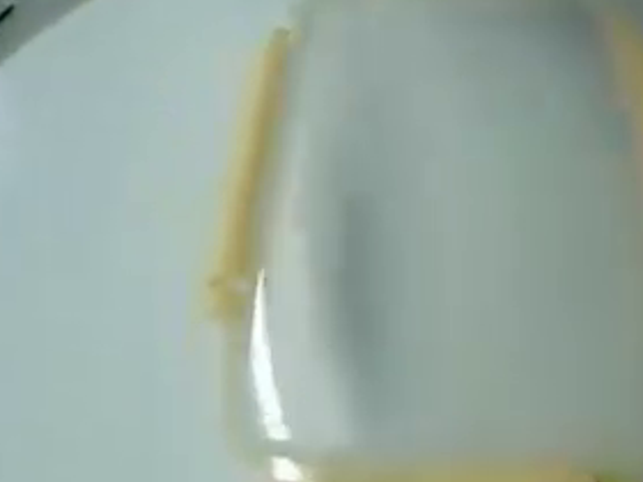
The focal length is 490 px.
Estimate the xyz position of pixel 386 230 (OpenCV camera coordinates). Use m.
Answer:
(0.027, -0.004, 0.197)

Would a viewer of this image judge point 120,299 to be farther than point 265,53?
No

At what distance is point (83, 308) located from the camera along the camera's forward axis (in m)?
0.256

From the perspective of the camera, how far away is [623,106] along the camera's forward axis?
0.622ft

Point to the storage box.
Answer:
(476, 269)

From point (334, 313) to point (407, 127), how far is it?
0.298ft

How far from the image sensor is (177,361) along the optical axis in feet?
0.721

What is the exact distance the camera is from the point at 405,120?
0.218 m

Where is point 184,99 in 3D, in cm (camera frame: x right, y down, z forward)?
(-9.0, -8.7, 29.1)

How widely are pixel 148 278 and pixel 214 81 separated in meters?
0.125

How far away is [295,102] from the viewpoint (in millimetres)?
244

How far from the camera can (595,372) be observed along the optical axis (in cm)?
15.0

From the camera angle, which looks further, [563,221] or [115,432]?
[115,432]

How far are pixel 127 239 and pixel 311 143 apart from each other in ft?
0.391

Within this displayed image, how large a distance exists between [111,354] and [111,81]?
0.685 ft

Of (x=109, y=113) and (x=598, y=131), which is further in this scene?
(x=109, y=113)

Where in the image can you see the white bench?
(40, 407)

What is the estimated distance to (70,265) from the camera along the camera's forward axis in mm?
274

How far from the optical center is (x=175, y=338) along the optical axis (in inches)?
8.85
